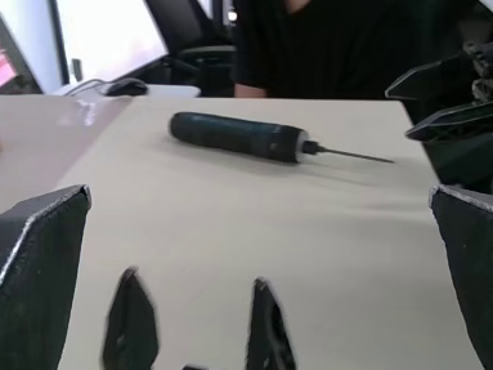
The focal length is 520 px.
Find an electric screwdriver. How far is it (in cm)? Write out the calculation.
Position in the image: (270, 141)
Opposite edges: (171, 124), (392, 161)
Size in pixels = √((392 − 171)² + (161 − 124)²) = 224 px
Physical size ≈ 25.7 cm
Distance from the camera = focal length × physical size / size in pixels = 520 × 25.7 / 224 = 59.7 cm
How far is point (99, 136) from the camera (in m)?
0.654
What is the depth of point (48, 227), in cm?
7.9
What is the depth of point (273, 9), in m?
0.891
